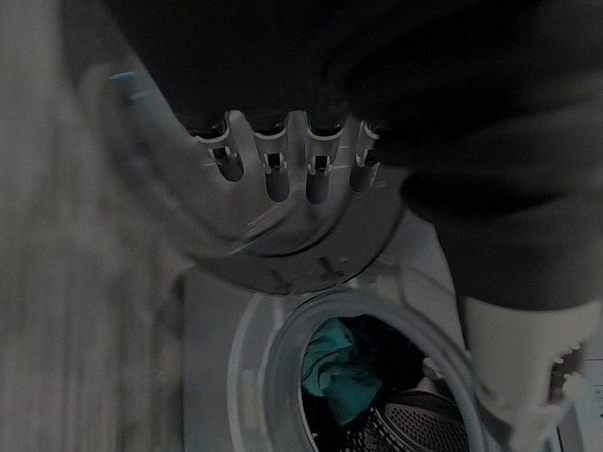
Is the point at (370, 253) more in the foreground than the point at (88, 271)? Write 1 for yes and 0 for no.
1

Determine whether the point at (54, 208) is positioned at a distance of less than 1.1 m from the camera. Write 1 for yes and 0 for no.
1

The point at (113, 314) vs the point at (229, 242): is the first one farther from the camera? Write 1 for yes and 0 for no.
1

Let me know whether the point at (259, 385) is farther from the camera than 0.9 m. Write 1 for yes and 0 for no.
0

